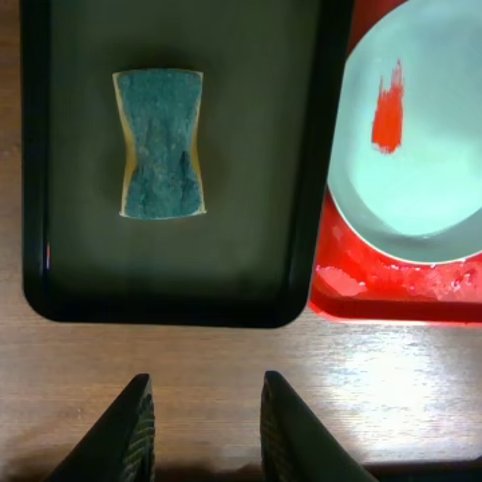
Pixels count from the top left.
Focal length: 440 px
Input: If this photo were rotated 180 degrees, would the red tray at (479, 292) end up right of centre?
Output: No.
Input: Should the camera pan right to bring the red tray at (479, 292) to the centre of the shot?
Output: Yes.
